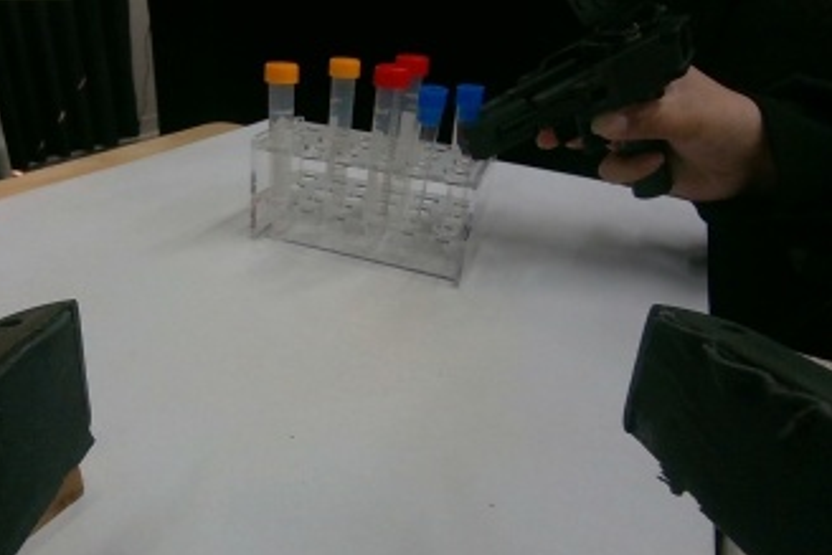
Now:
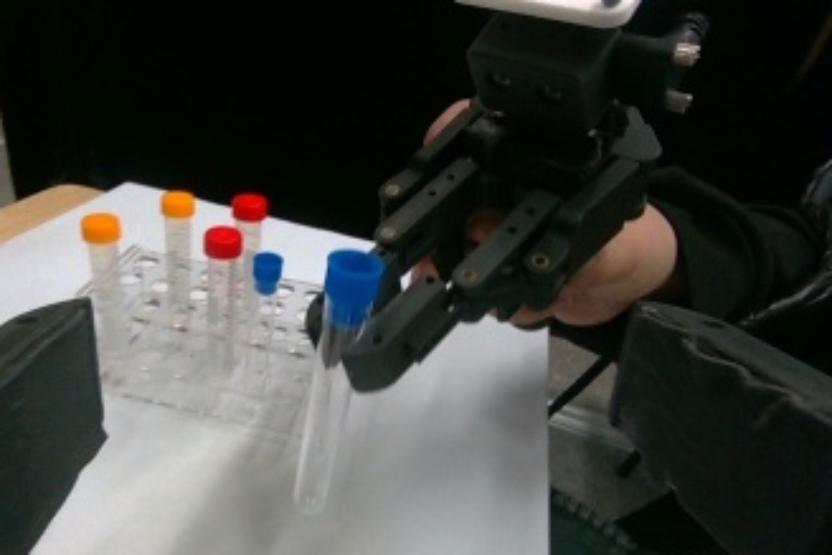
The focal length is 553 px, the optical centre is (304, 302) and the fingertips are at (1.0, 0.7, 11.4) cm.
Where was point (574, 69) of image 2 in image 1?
out of view
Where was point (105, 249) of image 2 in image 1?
[283, 90]
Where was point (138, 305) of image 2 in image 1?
[305, 151]
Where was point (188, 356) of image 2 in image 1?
[350, 196]
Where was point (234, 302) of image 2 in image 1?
[398, 132]
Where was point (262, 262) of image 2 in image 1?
[428, 90]
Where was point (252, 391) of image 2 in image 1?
[409, 229]
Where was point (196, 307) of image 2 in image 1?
[359, 146]
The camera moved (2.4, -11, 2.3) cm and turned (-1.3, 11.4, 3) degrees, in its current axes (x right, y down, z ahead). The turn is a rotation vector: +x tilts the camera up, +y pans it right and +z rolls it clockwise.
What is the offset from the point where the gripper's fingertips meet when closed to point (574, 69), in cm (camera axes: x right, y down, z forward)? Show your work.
Same point in image 1: out of view, so can't triangulate
Depth by eye ≈ 16.4 cm
Right of the camera = (x − centre x) × depth / focal length = (574 − 304) × 16.4 / 553 = 8.0 cm
Down from the camera = (y − centre y) × depth / focal length = (69 − 302) × 16.4 / 553 = -6.9 cm
From the fingertips = (right, down, depth) − fingertips = (8.0, -6.9, 16.4) − (1.0, 0.7, 11.4) = (7.0, -7.6, 5.0) cm
Is that point where the fingertips would close? no
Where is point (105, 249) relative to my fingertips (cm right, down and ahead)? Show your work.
Same point in image 1: (283, 90)
Lens distortion: small
Without the rotation = (283, 90) rotated by (1.3, -11.4, -3) degrees = (158, 73)
Disparity in y = 73 − 249 = -176 px
Pixels from centre = 73 − 302 = -229 px
Depth = (focal length × move down − pixels from centre × move ahead) / disparity = (553 × (-11) − (-229) × 2.3) / (-176) = (-6083 − (-526.7)) / (-176) = -5556.3 / (-176) = 31.6 cm
Right of the camera = (x − centre x) × depth / focal length = (105 − 304) × 31.6 / 553 = -11.4 cm
Down from the camera = (y − centre y) × depth / focal length = (249 − 302) × 31.6 / 553 = -3.0 cm
From the fingertips = (right, down, depth) − fingertips = (-11.4, -3.0, 31.6) − (1.0, 0.7, 11.4) = (-12.4, -3.7, 20.2) cm
Is that point where the fingertips would close? no
